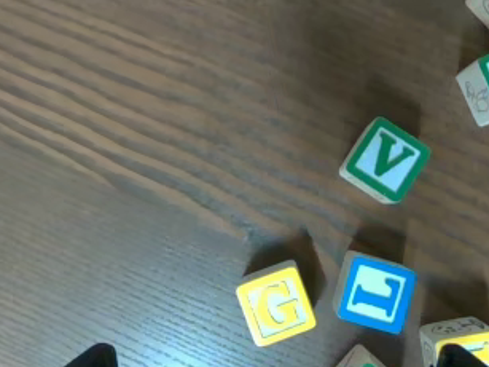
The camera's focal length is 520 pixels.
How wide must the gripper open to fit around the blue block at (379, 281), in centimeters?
I'd estimate 3.2 centimeters.
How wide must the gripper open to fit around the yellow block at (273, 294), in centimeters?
I'd estimate 2.9 centimeters.
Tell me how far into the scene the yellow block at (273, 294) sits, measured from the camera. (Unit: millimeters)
About 239 millimeters.
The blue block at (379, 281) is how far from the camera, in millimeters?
It's about 238 millimeters away.
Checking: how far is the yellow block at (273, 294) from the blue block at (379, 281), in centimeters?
Best guess: 4.9 centimeters.
